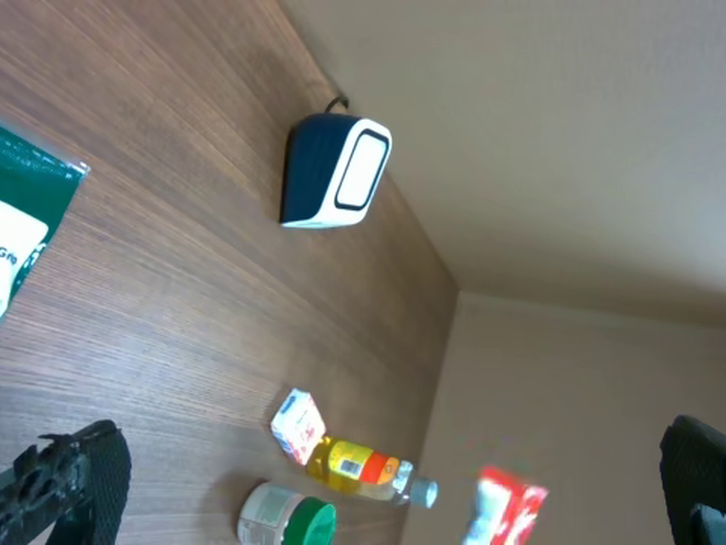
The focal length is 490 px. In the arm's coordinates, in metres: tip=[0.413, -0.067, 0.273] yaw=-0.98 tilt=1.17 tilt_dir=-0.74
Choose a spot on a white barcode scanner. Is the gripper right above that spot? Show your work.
White barcode scanner: at (339, 144)
Going straight down, the gripper lands: left of the image
Error right in the image ≈ 0.335 m
Error up in the image ≈ 0.065 m
Image right, in the arm's axes = (cos(yaw), sin(yaw)) = (cos(-0.98), sin(-0.98)) = (0.557, -0.830)
Image up, in the arm's axes = (-sin(yaw), cos(yaw)) = (0.830, 0.557)
Move = error right * image right + error up * image up = 0.335 * (0.557, -0.830) + 0.065 * (0.830, 0.557) = (0.241, -0.242) m
Target = tip + move = (0.413, -0.067) + (0.241, -0.242) = (0.654, -0.309) m
Distance to move = sqrt(0.241^2 + (-0.242)^2) = 0.342 m
Lined up (within 0.02 m)? 0.342 >= 0.02, so no
